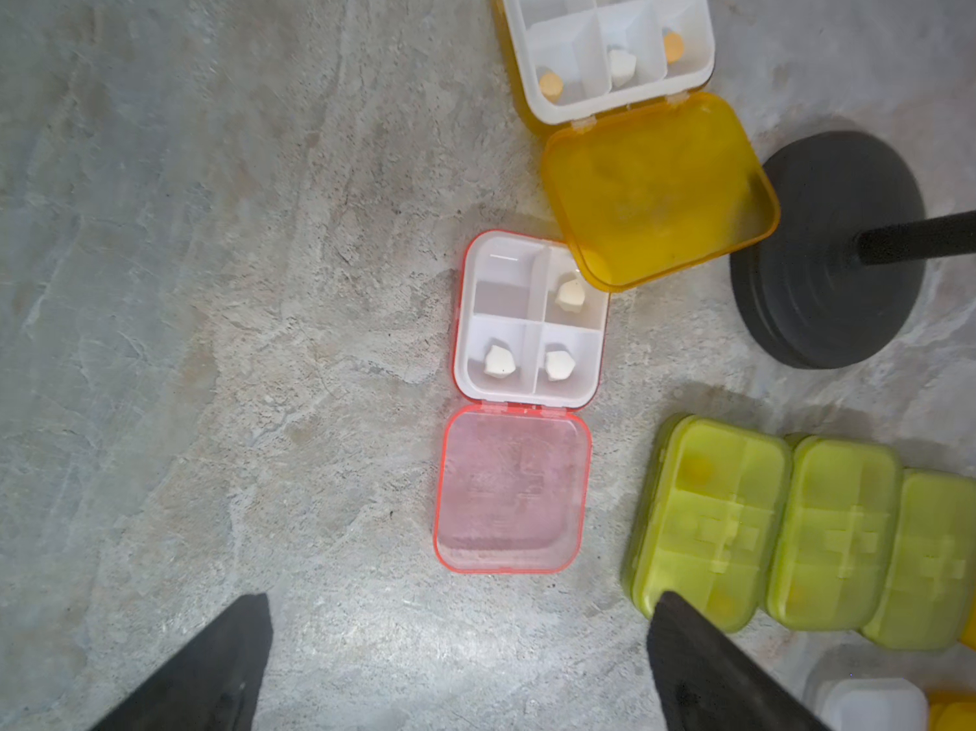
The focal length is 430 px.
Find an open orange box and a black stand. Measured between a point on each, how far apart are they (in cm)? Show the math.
Open orange box: pixel (606, 28), depth: about 17.8 cm
Black stand: pixel (831, 249), depth: about 21.4 cm
Difference across the image: about 14.5 cm
Depth difference = 21.4 - 17.8 = 3.6 cm
Distance = sqrt(difference across the image^2 + depth difference^2) = sqrt(14.5^2 + 3.6^2) = 14.9 cm
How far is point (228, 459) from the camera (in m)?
0.174
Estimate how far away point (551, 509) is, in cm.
20.8
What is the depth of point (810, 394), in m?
0.238
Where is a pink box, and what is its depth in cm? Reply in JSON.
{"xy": [532, 316], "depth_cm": 19.1}
